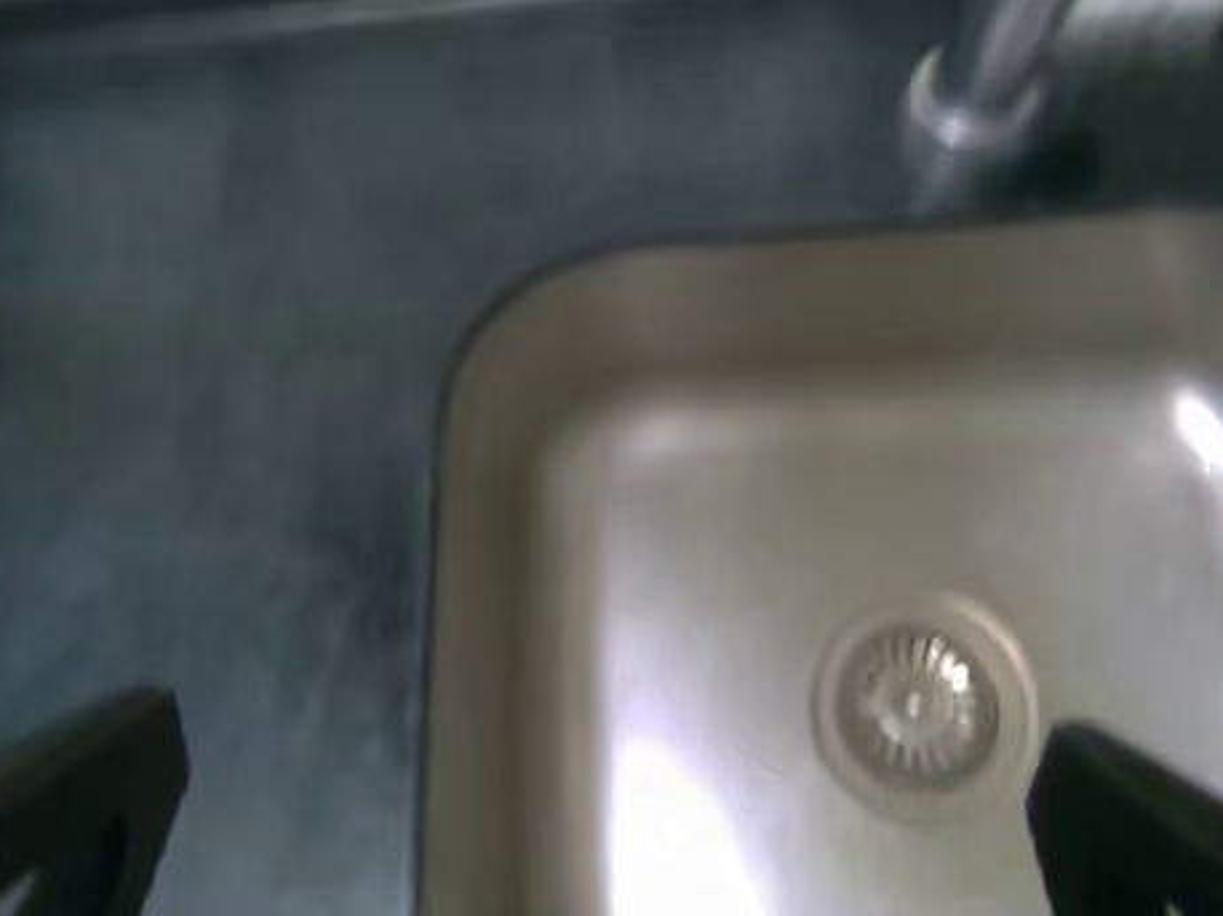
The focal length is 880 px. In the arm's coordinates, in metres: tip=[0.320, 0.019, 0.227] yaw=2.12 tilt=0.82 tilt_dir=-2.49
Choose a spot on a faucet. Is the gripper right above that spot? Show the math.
Faucet: at (992, 62)
Going straight down, the gripper lands at: (681, 743)
Gap right in the picture ≈ 0.121 m
Gap up in the picture ≈ 0.247 m
Picture right, in the arm's axes = (cos(yaw), sin(yaw)) = (cos(2.12), sin(2.12)) = (-0.522, 0.853)
Picture up, in the arm's axes = (-sin(yaw), cos(yaw)) = (-0.853, -0.522)
Move = gap right × picture right + gap up × picture up = 0.121 × (-0.522, 0.853) + 0.247 × (-0.853, -0.522) = (-0.274, -0.026) m
Target = tip + move = (0.320, 0.019) + (-0.274, -0.026) = (0.046, -0.007) m
Distance to move = √((-0.274)² + (-0.026)²) = 0.275 m
Lined up (within 0.02 m)? 0.275 ≥ 0.02, so no
